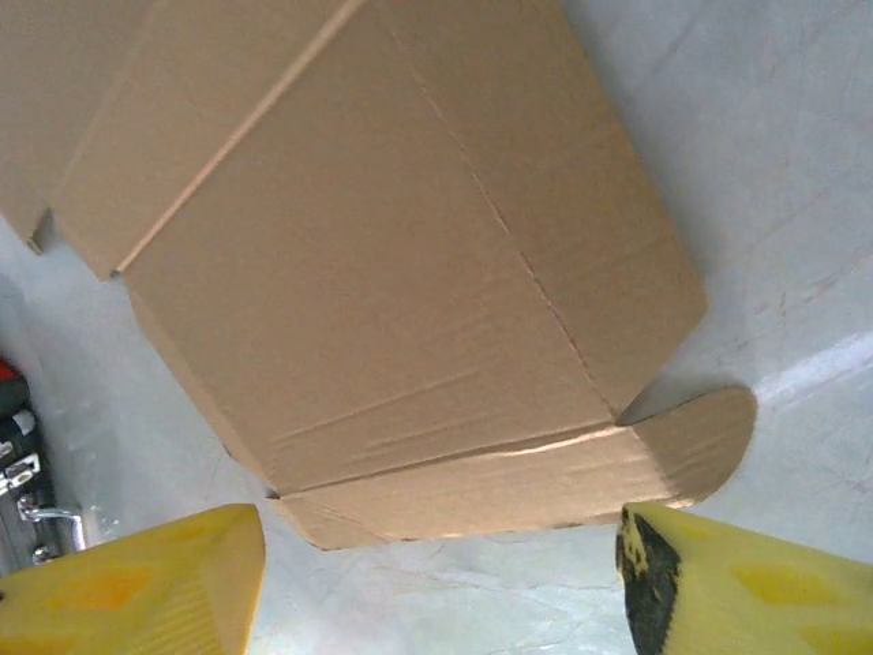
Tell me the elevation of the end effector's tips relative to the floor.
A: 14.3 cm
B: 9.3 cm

B

